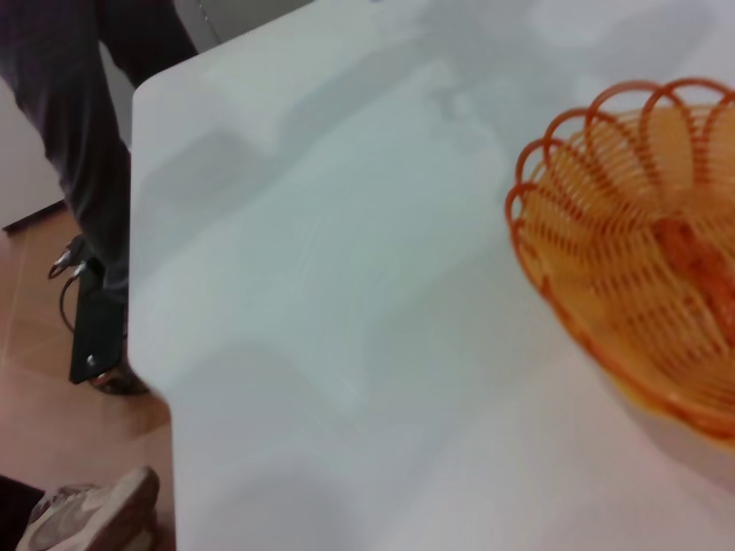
<question>Is the distance from the camera to the point at x=705, y=356 smaller than the distance from the camera to the point at pixel x=82, y=510?</question>
<answer>yes</answer>
<question>Seen from the camera, which is farther off, the point at x=70, y=286 or the point at x=509, y=202?</question>
<answer>the point at x=70, y=286</answer>
<question>Find the distance between the point at pixel x=82, y=510 and the basket at pixel x=643, y=297. Use inches.</question>
<answer>40.4 in</answer>
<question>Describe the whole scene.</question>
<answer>A white tabletop with soft shadows on it fills most of the view, and a yellowish-orange woven basket sits on it, partly cut off by the picture's edge. Beyond the table, there are dark trouser legs, a light-coloured shoe and a black object with a cable on a brownish floor. The image is somewhat blurry.</answer>
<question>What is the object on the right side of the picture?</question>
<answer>A woven basket</answer>
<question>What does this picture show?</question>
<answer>A woven basket with a looped rim sits on a white table, with the floor and parts of people's legs and feet visible beyond the table's edge.</answer>
<question>How far away from the viewer does the basket at pixel x=643, y=297 sit? Use inches.</question>
<answer>11.2 in</answer>
